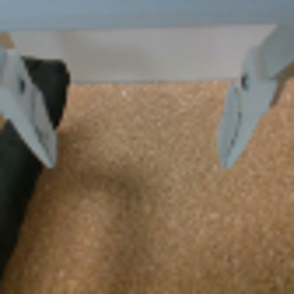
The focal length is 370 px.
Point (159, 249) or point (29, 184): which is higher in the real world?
point (29, 184)

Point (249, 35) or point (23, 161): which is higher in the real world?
point (23, 161)

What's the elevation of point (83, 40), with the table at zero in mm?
65

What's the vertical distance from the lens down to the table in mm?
317

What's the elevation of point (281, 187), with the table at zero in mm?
0

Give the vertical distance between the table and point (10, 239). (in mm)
149

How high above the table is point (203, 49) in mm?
45

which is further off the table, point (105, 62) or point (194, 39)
point (194, 39)

